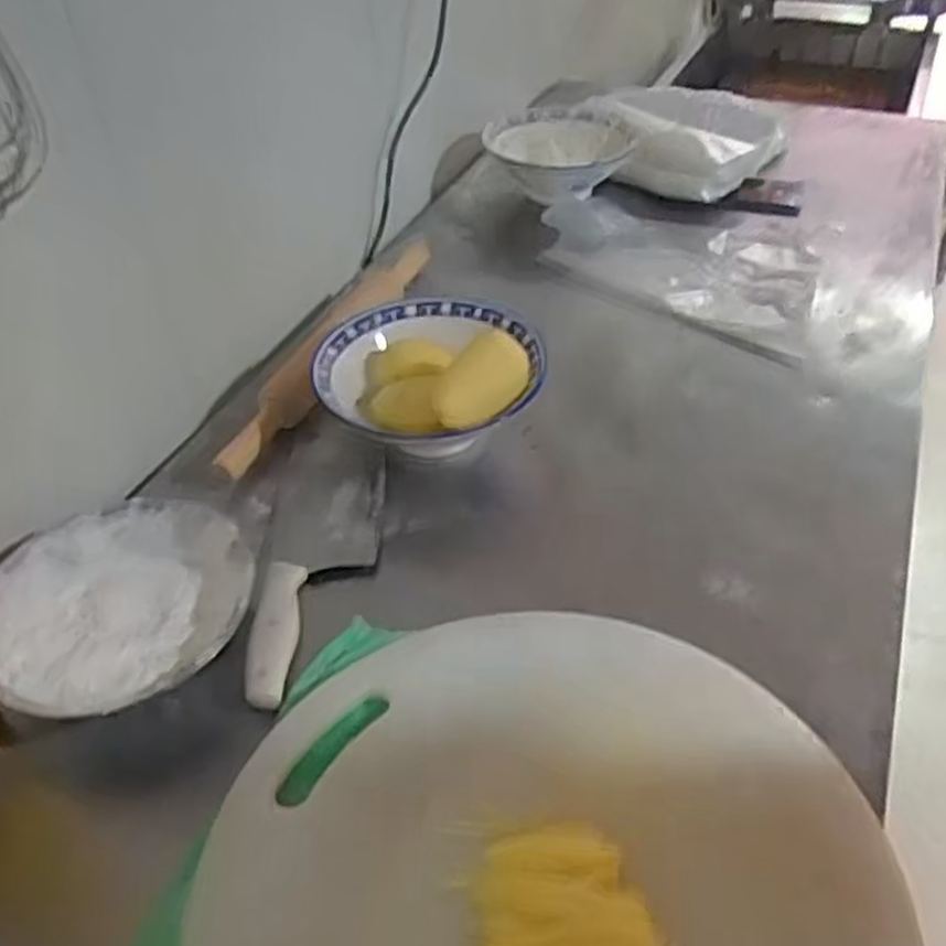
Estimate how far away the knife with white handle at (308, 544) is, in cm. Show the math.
Edge pixels: (329, 415), (272, 710)
Physical span: about 22.8 cm
Apparent span = sqrt((329 - 272)^2 + (710 - 415)^2) = 300 px
Focal length: about 880 px
Distance from the camera = focal length * physical span / apparent span = 880 * 22.8 / 300 = 66.9 cm
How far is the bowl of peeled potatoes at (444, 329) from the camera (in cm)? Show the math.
Edge pixels: (310, 373), (546, 373)
Physical span: about 20.1 cm
Apparent span = 546 - 310 = 236 px
Distance from the camera = focal length * physical span / apparent span = 880 * 20.1 / 236 = 74.9 cm
